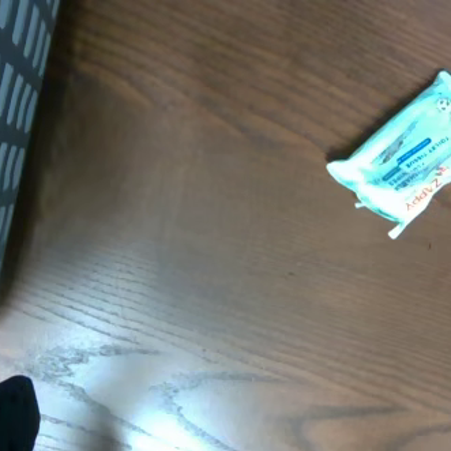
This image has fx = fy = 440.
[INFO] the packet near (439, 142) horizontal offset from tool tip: Right 15.2 centimeters
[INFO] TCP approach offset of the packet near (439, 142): 27.2 centimeters
